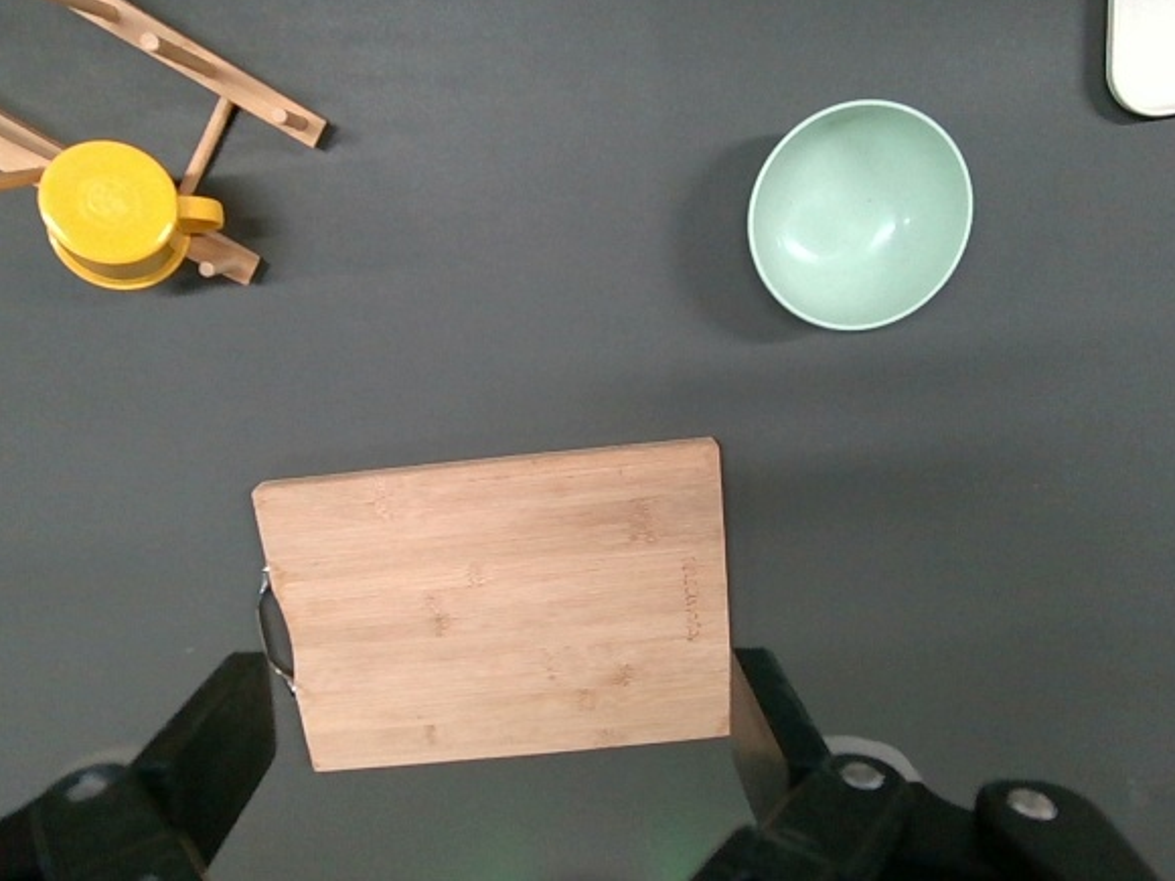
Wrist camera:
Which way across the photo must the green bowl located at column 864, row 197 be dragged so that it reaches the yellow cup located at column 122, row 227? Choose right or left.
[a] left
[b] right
a
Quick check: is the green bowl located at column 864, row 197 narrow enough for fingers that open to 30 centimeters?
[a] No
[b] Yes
b
